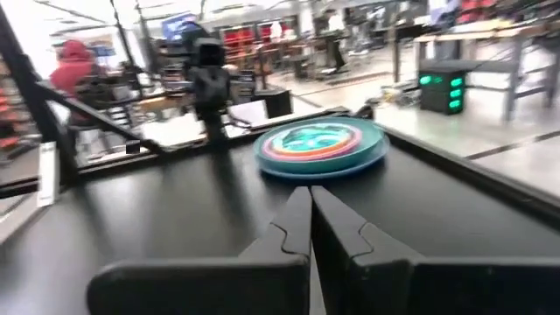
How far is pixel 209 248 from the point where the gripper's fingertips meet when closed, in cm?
28.1

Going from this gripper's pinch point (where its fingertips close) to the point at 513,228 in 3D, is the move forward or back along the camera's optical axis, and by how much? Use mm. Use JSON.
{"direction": "forward", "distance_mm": 198}

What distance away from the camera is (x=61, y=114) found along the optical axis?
0.660m

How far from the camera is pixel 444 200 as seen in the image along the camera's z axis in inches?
14.49

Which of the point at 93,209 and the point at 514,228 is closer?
the point at 514,228

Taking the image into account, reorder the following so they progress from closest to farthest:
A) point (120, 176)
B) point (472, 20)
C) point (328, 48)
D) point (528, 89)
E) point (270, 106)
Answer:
point (120, 176), point (270, 106), point (528, 89), point (472, 20), point (328, 48)

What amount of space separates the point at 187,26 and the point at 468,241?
1.960ft

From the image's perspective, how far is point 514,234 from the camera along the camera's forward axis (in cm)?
29.9

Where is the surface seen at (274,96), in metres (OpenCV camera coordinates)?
(-0.056, -0.528, 2.419)

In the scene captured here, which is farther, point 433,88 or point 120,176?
point 433,88

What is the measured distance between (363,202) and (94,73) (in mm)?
3093

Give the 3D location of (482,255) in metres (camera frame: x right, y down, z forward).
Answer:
(0.203, 0.098, 0.282)

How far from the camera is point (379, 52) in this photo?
4.827 m

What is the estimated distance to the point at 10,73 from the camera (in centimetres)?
56.4

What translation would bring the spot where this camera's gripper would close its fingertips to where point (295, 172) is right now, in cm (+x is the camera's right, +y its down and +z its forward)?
(1.4, 0.5, 36.7)

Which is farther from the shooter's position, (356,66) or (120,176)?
(356,66)

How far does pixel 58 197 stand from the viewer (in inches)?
22.26

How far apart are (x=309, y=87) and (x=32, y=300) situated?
451.5 cm

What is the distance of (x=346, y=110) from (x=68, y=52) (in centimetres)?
303.2

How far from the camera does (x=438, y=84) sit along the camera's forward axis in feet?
10.071

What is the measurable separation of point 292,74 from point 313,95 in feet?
2.705

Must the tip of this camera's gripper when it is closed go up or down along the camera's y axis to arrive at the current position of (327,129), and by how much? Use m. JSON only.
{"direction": "up", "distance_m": 0.077}

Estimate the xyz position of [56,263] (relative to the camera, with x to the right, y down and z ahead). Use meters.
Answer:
(-0.299, 0.140, 0.373)

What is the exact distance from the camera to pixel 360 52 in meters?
4.787

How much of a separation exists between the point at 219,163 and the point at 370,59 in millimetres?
4888

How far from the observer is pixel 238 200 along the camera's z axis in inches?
17.65

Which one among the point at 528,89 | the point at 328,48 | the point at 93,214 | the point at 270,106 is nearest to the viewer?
the point at 93,214
